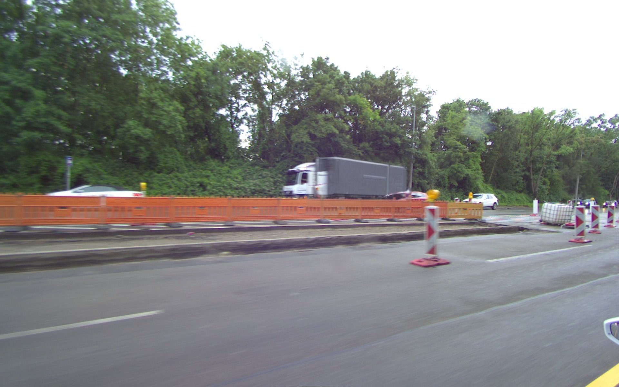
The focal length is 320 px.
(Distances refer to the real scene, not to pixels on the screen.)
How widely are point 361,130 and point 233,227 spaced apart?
32.4 meters

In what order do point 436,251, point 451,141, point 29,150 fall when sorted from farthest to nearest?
1. point 451,141
2. point 29,150
3. point 436,251

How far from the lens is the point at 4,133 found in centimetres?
1929

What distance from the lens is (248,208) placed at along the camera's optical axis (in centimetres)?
1336

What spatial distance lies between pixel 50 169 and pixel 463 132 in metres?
44.4

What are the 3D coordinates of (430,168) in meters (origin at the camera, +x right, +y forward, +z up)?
(13.47, 36.13, 3.04)

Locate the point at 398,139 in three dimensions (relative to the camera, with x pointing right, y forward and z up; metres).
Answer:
(8.74, 32.00, 5.50)

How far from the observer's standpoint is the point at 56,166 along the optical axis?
20.6 metres

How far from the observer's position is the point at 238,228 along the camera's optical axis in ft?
39.8

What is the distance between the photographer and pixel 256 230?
1201 cm

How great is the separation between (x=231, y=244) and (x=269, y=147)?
23.7 m

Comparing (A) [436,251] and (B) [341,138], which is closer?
(A) [436,251]

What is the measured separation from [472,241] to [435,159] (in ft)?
113

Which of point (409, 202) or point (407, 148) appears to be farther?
point (407, 148)

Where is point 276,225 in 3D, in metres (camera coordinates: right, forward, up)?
(-1.44, 12.76, -1.13)

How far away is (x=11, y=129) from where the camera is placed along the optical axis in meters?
18.9

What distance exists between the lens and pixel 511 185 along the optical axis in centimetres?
4983

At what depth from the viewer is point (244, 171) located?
27905 millimetres

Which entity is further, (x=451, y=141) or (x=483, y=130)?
(x=483, y=130)

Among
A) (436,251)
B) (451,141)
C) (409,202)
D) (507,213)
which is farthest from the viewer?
(451,141)

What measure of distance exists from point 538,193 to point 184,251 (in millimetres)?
57776

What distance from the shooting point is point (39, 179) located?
2101cm

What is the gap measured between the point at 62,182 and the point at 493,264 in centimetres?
2415
